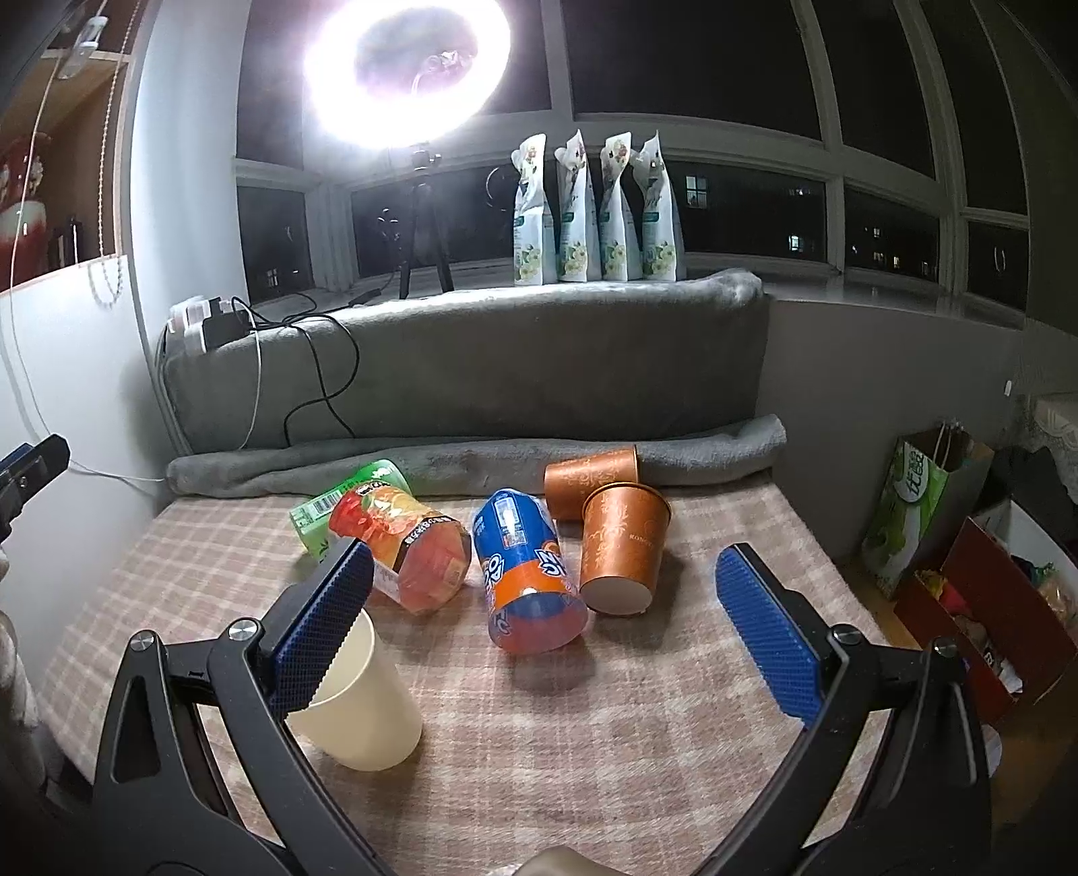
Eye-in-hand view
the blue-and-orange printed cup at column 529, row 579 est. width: 5 cm
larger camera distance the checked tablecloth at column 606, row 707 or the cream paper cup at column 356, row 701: the checked tablecloth
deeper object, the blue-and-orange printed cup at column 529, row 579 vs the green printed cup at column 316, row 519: the green printed cup
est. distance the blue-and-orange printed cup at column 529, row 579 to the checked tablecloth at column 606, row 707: 10 cm
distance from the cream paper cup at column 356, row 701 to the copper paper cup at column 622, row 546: 19 cm
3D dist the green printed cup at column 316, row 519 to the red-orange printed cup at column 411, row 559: 13 cm
